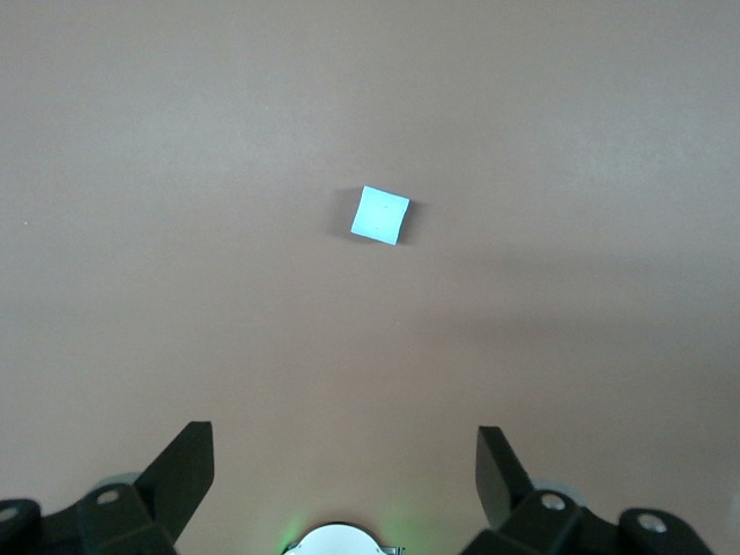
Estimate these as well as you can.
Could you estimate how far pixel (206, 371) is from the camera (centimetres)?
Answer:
66.9 cm
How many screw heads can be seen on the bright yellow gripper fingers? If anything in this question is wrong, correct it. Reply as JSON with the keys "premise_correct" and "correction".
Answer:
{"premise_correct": false, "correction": "The gripper fingers are black, not bright yellow."}
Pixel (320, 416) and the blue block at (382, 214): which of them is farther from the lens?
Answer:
Pixel (320, 416)
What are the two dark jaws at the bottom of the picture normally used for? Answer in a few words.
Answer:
Gripping and picking up objects
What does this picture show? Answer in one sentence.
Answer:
A small light blue square object sits alone on a plain greyish-brown surface, with a robot gripper's two dark fingers reaching in from the bottom edge.
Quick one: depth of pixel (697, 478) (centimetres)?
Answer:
68.5 cm
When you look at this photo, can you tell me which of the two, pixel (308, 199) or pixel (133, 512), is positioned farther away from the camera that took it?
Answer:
Pixel (308, 199)
